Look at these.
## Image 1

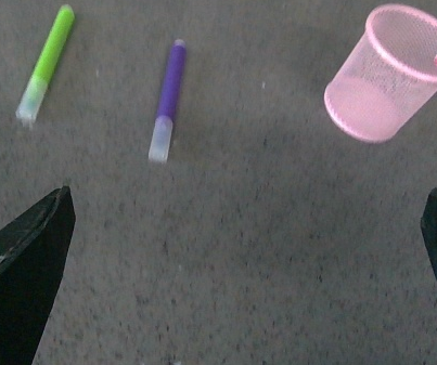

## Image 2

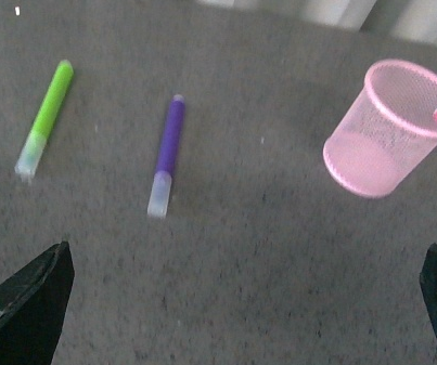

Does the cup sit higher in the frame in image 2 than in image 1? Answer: no
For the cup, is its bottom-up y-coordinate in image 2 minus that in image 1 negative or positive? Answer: negative
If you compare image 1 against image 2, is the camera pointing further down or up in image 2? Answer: up
